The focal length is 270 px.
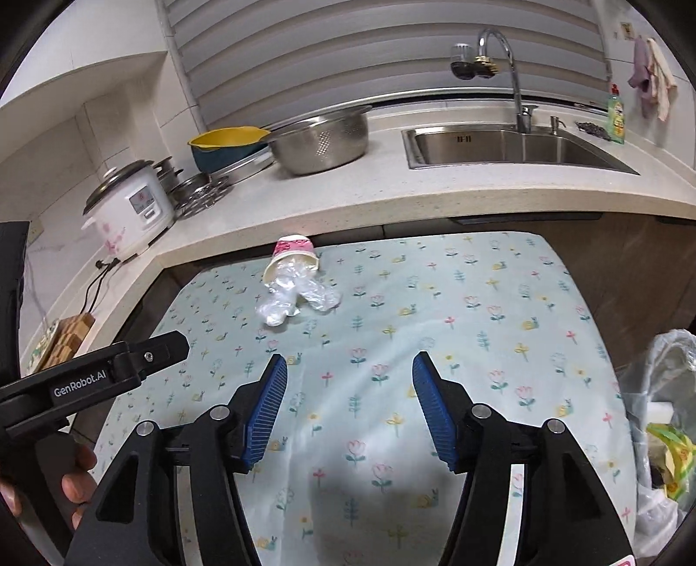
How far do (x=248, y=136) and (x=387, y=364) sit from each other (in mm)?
910

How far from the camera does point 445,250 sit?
35.0 centimetres

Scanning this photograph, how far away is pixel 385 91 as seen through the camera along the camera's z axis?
2.320 ft

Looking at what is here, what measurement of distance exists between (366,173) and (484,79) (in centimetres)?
66.9

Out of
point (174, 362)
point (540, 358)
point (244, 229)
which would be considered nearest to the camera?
point (174, 362)

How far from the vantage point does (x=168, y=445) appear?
62mm

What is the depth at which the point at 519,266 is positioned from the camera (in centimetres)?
29.1

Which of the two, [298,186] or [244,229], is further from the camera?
[298,186]

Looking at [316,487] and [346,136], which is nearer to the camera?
[316,487]

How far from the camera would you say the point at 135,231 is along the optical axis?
0.510 m

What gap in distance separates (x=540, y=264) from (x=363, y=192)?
278 mm

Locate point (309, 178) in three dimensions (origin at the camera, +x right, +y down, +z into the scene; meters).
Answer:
(-0.086, -0.242, 0.531)

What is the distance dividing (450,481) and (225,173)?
2.830 feet

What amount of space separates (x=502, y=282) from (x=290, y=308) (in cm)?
25.3

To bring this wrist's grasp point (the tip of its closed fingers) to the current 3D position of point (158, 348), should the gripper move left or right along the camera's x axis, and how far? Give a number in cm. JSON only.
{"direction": "left", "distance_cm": 10.3}

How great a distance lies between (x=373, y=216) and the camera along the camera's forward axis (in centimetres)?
38.2

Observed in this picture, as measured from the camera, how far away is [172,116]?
2.446 ft

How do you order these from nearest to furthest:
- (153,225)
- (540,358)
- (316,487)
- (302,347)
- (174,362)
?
(174,362)
(316,487)
(540,358)
(302,347)
(153,225)

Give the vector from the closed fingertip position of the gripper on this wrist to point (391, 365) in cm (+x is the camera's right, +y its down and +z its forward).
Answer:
(3.8, 3.2, 11.8)

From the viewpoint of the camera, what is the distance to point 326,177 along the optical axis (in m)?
0.502

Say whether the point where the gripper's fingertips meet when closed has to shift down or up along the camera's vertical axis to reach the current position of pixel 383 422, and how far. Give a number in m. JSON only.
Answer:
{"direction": "down", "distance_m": 0.072}

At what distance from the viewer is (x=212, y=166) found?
68.9cm

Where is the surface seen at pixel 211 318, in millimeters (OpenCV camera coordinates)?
(-218, 40, 386)

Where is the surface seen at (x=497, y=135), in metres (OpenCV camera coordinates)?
(0.452, -0.483, 0.631)

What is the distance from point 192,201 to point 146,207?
152 millimetres

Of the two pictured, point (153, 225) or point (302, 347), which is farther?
point (153, 225)

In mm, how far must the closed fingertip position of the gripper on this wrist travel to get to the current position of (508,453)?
86
